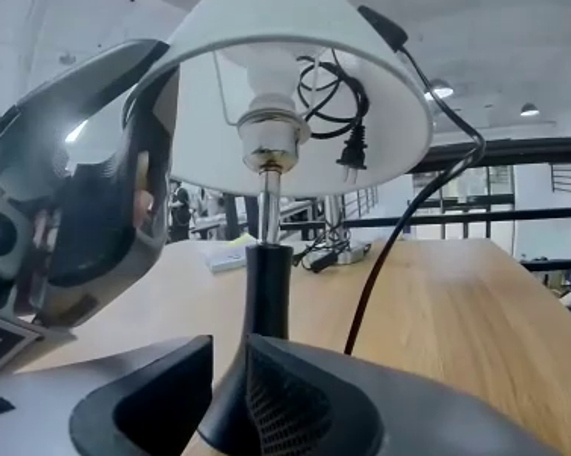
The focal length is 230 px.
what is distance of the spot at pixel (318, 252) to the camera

About 22in.

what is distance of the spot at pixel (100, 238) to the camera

About 3in.

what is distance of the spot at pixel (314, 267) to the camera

About 20in.

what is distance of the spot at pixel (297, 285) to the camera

About 18in.

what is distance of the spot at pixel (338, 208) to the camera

About 23in.

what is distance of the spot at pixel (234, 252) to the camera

About 27in.

